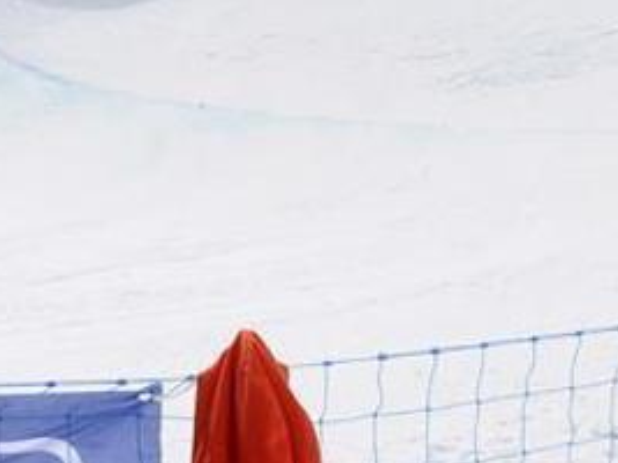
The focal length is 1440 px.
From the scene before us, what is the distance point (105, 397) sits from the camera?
2632 mm

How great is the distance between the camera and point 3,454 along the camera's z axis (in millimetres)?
2584

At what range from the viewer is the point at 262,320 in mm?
6827

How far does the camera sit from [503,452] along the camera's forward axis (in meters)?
4.65
